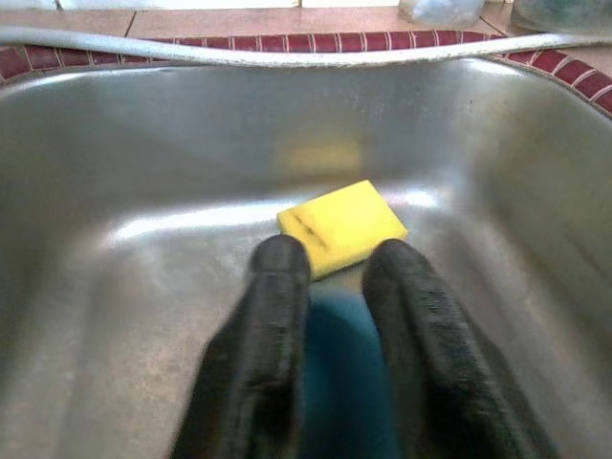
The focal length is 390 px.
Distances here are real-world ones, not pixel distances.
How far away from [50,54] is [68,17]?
60 millimetres

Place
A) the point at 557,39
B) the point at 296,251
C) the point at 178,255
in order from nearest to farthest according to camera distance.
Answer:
the point at 296,251 → the point at 557,39 → the point at 178,255

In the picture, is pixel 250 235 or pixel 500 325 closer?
pixel 500 325

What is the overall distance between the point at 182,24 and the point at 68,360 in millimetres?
257

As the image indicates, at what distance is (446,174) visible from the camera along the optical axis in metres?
0.35

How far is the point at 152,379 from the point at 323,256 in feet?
0.51

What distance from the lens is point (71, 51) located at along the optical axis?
251mm

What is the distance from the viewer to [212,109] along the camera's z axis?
284mm

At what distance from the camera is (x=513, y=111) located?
28.9cm

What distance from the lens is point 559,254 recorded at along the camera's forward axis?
10.82 inches

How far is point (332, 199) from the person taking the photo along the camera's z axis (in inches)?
13.54

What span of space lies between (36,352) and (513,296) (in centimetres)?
35.0

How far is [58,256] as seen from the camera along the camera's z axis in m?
0.28

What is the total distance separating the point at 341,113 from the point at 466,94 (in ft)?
0.32

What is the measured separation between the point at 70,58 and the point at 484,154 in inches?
12.45

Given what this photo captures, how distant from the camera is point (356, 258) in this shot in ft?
1.05

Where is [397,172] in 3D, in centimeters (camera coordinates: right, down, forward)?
(8.1, -5.2, 35.4)

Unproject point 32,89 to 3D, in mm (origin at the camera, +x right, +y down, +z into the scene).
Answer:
(-176, -88, 241)

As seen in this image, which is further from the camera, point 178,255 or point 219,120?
point 178,255

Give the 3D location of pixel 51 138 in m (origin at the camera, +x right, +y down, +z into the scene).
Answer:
(-0.174, -0.061, 0.256)

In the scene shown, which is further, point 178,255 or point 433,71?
point 178,255

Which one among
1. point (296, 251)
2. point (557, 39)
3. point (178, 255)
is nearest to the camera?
point (296, 251)

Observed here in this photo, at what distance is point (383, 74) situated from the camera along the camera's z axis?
11.15 inches
